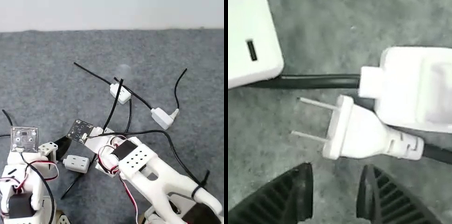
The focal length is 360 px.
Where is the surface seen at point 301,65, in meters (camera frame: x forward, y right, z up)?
(0.137, -0.015, 0.018)

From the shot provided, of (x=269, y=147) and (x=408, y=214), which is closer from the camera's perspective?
(x=408, y=214)

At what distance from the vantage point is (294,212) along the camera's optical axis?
113 mm

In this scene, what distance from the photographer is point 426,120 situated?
0.394 ft

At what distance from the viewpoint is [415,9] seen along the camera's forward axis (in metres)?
0.14

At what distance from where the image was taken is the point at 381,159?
0.480ft

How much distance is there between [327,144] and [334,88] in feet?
0.07

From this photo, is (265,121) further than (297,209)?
Yes

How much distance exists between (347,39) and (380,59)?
0.050ft

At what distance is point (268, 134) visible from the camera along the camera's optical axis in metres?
0.14

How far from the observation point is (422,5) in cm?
13.7

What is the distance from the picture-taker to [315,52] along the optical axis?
0.448ft

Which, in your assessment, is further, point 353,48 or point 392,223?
point 353,48

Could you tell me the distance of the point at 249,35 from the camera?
11.3 centimetres

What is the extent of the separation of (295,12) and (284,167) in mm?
60

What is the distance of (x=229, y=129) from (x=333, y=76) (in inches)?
1.77

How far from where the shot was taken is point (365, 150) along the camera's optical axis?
12.7cm

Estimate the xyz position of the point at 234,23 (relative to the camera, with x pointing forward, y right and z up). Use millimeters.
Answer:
(112, -33, 27)

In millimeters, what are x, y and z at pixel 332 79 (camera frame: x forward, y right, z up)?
(136, -3, 12)

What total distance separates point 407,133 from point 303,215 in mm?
55

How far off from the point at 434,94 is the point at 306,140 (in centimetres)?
5.4
